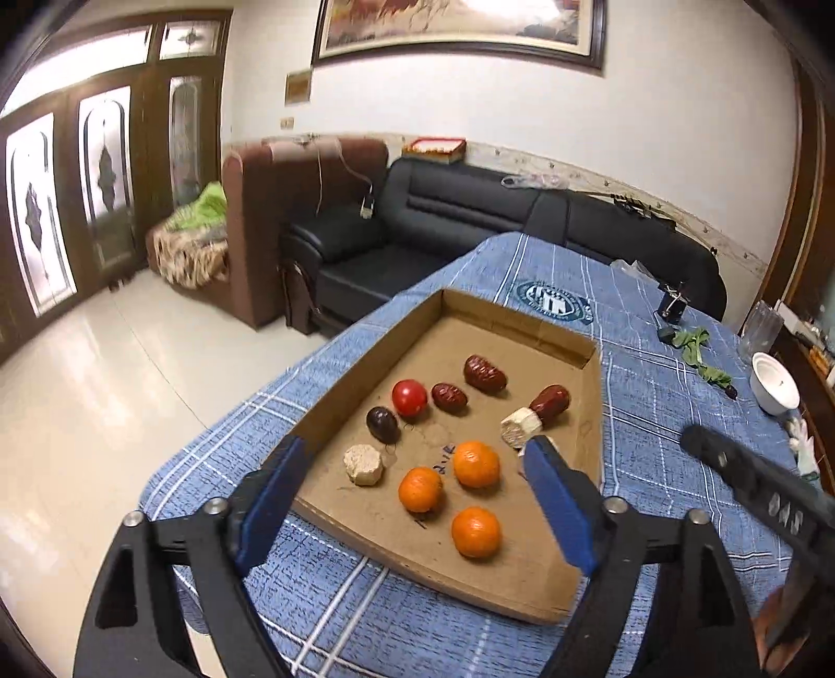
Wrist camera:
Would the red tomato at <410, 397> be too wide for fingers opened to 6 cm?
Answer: no
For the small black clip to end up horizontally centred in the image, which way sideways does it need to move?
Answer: left
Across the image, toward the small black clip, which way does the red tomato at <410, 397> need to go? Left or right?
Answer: right
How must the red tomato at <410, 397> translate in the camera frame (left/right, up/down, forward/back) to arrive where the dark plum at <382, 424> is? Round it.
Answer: 2 cm left, then 2 cm down, then 2 cm back
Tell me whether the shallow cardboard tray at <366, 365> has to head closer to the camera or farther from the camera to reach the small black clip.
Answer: farther
